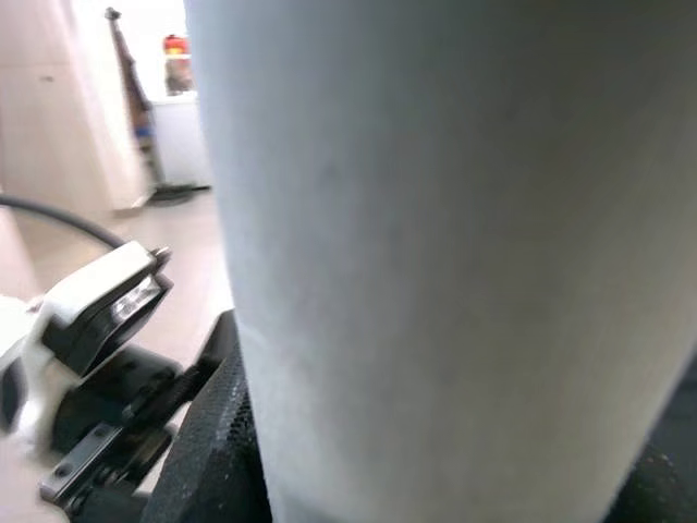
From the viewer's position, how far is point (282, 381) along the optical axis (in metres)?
0.06

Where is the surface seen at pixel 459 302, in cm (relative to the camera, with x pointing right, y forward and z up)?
(1.2, 4.7, -0.5)

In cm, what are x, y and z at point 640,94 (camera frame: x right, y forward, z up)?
(2.7, 4.1, 1.5)

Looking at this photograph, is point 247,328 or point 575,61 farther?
point 247,328

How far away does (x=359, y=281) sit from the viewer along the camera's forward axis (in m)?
0.05

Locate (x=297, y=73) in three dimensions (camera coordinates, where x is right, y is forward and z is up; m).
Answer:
(-0.005, 0.044, 0.018)

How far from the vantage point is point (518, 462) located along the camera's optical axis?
0.06 metres

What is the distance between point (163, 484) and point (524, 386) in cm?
5.0

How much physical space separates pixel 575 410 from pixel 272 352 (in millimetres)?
38

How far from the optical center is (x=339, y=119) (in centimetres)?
4.4

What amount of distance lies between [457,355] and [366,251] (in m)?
0.02

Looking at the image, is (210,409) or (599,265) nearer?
(599,265)

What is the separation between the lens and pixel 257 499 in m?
0.07

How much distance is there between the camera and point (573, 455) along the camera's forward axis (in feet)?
0.19

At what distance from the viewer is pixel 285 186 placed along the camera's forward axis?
0.160 ft

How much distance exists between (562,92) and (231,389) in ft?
0.20

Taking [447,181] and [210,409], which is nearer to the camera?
[447,181]

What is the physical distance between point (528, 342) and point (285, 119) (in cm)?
3.5

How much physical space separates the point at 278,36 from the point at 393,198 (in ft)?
0.07

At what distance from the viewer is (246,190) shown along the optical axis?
0.05m

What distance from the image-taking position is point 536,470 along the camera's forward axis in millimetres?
58
